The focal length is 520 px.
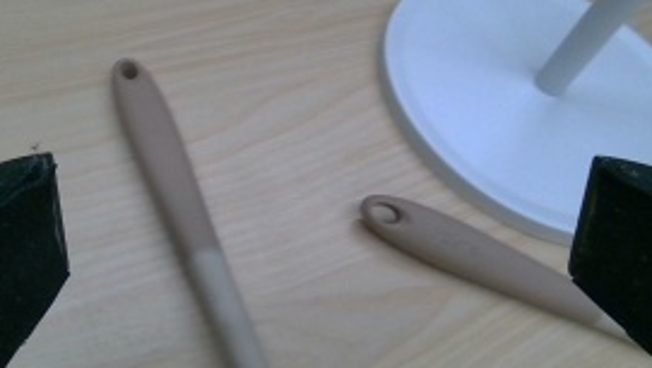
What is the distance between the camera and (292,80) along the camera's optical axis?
296 mm

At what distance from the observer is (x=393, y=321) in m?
0.237

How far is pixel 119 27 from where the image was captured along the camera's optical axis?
0.939ft

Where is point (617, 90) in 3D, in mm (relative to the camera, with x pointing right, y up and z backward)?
(183, 60, -345)

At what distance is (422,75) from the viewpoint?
0.308 meters

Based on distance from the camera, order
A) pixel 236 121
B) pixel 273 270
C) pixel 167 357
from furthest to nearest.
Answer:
pixel 236 121 → pixel 273 270 → pixel 167 357

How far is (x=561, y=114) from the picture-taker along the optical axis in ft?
1.050

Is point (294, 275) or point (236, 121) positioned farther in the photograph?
point (236, 121)

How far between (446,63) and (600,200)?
9.49 inches

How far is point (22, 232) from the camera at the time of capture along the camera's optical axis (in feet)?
0.248

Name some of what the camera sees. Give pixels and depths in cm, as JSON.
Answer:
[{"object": "skimmer handle", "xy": [193, 234], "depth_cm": 21.5}]

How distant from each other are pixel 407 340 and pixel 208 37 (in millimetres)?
197

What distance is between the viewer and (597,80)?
34.5 centimetres

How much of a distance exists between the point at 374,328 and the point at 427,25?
0.195 metres

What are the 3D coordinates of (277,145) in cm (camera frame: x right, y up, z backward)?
(-2.5, 2.0, -27.1)

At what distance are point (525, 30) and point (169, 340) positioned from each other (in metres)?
0.294

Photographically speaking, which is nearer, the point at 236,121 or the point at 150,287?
the point at 150,287

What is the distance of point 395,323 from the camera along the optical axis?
236 millimetres
